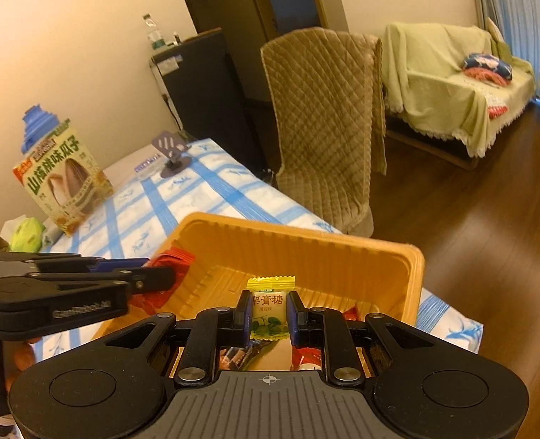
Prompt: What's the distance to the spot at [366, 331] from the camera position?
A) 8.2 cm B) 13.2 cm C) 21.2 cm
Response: A

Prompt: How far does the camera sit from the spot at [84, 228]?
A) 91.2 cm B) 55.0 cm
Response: B

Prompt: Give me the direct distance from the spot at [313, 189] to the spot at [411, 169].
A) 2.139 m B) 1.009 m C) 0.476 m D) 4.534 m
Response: B

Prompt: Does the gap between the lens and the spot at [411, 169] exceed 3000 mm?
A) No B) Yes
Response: A

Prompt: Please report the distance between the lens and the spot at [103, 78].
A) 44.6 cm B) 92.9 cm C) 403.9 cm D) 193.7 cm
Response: B

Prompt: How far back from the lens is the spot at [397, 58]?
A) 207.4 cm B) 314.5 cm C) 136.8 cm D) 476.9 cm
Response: C

